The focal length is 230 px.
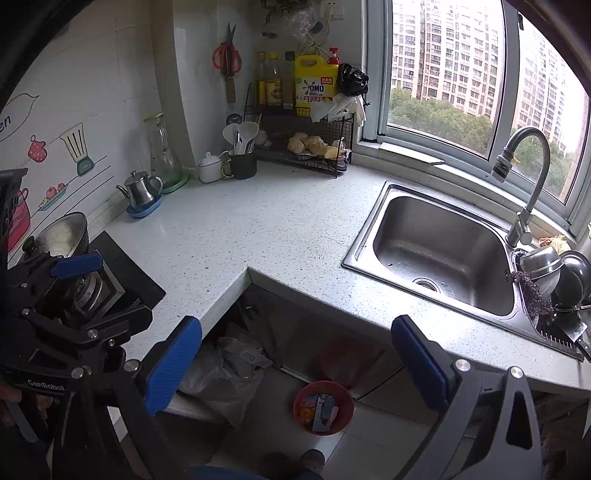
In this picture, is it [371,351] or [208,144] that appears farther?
[208,144]

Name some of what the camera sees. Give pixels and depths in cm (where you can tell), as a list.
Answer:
- curved grey faucet (545, 162)
- small steel kettle (142, 192): 53.6 cm
- small round red trash bin (323, 406): 74.6 cm
- rectangular stainless steel sink (443, 251): 64.1 cm

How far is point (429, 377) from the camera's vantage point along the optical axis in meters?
0.069

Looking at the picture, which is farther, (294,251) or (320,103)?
(320,103)

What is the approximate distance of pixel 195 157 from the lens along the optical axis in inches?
25.65

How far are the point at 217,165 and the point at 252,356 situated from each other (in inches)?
26.79

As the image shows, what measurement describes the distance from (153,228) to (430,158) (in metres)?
0.879

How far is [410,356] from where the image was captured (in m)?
0.086

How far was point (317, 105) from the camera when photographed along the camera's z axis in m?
0.555

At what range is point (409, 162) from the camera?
0.636 metres

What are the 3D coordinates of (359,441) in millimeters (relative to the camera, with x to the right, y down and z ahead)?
(276, 837, 706)

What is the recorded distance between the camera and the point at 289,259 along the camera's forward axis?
423 millimetres

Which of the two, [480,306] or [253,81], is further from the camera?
[253,81]

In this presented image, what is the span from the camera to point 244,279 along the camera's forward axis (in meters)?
0.418

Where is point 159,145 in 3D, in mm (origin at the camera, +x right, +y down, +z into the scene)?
(-420, -325, 540)

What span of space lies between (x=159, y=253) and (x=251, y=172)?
0.380m

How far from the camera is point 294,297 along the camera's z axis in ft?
1.275

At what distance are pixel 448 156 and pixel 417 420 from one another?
1105 mm
